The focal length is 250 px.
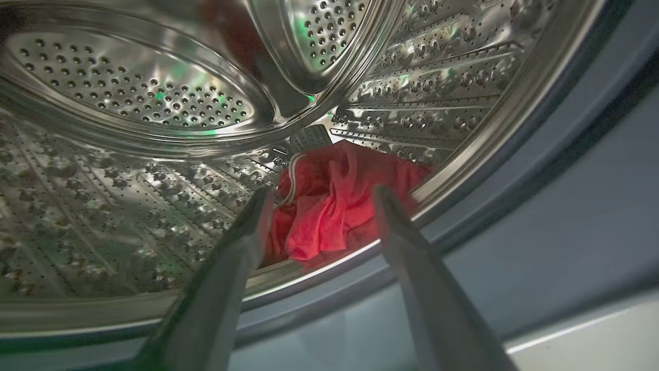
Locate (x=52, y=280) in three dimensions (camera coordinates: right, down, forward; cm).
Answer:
(-18.7, 6.8, 16.2)

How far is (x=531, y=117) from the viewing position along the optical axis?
13.7 centimetres

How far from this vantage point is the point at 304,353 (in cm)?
18.3

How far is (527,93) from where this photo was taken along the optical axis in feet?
0.449

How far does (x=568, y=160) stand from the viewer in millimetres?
119

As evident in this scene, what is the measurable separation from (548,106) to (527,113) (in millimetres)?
10

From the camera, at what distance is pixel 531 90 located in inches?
5.34

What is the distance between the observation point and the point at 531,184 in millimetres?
136

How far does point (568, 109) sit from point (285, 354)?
229mm

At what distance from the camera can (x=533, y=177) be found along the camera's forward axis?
5.30 inches

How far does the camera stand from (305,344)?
0.186 metres

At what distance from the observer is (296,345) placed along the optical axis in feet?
0.610

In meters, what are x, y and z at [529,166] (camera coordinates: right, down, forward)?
(0.110, -0.007, 0.136)

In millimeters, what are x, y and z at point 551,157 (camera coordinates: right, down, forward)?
(114, -11, 126)
